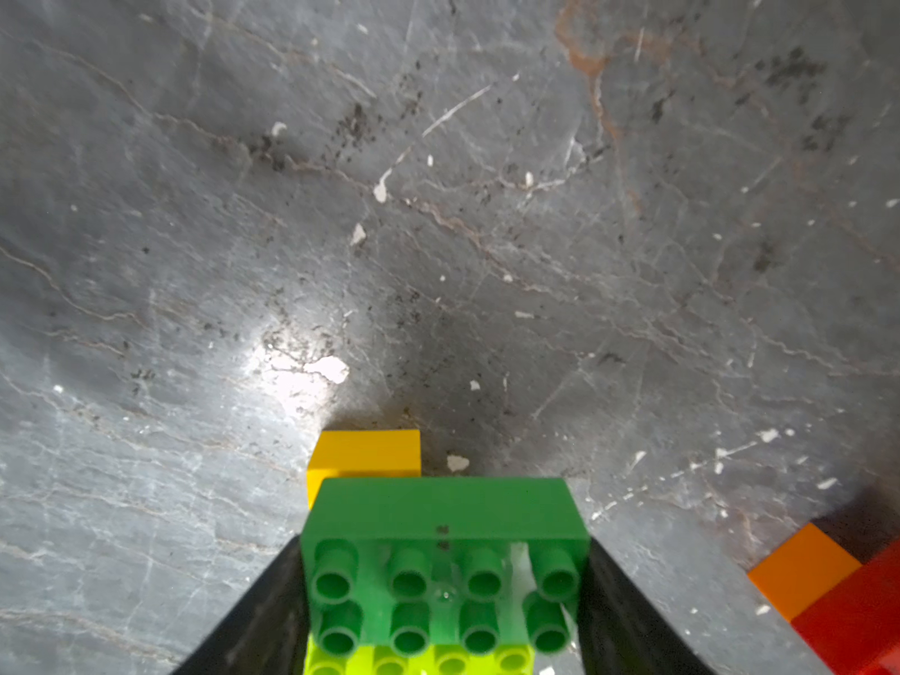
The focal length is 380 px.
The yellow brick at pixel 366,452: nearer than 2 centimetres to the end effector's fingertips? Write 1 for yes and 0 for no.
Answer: 0
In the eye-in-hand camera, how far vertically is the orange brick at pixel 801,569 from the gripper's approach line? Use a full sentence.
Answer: For the arm to point straight at the orange brick at pixel 801,569, its up/down shift in the gripper's own frame is 5.1 centimetres down.
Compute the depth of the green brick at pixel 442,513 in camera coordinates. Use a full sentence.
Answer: The green brick at pixel 442,513 appears at a camera distance of 9.6 centimetres.
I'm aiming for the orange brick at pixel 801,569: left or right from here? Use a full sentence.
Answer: The orange brick at pixel 801,569 lies to the gripper's right.
